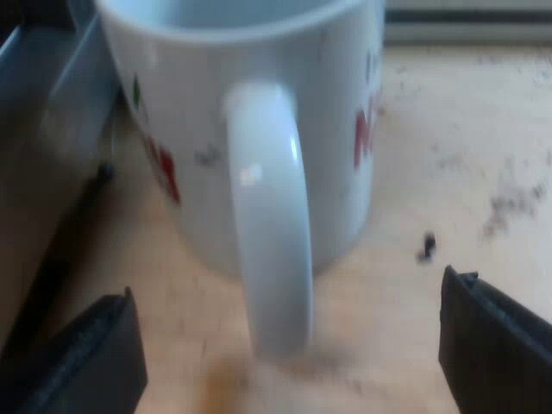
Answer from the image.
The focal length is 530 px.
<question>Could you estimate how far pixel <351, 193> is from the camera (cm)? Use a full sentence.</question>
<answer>Pixel <351, 193> has a depth from the camera of 17.7 centimeters.</answer>
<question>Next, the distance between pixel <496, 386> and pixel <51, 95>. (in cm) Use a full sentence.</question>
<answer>Pixel <496, 386> and pixel <51, 95> sit about 17.2 centimeters from each other.</answer>
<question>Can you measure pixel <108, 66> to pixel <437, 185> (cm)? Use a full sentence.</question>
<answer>Taking depth into account, pixel <108, 66> and pixel <437, 185> are 14.9 centimeters apart.</answer>
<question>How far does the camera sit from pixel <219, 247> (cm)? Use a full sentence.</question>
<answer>Pixel <219, 247> has a depth from the camera of 17.9 centimeters.</answer>
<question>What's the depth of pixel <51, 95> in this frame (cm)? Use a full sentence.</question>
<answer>The camera is separated from pixel <51, 95> by 19.0 centimeters.</answer>
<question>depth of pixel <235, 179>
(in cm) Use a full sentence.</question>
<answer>The depth of pixel <235, 179> is 11.5 centimeters.</answer>
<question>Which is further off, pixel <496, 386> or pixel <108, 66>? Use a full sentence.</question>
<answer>As for pixel <496, 386> and pixel <108, 66>, the farther away is pixel <108, 66>.</answer>
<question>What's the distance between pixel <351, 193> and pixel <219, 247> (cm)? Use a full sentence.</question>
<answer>The 3D distance between pixel <351, 193> and pixel <219, 247> comes to 4.8 centimeters.</answer>
